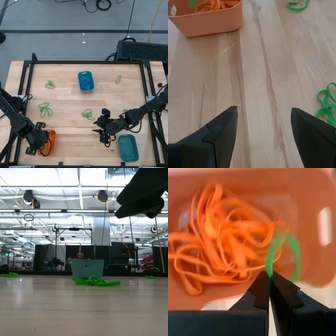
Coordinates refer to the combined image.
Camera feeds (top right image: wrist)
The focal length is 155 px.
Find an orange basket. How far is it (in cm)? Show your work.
Pixel: (205, 18)
Edges: (169, 18), (241, 18)
Span in pixels = 241 - 169 = 72 px
Actual span ≈ 13.7 cm
Depth = focal length × actual span / span in pixels = 155 × 13.7 / 72 = 29.5 cm
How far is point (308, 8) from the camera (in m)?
0.34
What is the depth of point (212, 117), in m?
0.24
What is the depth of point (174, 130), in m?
0.23
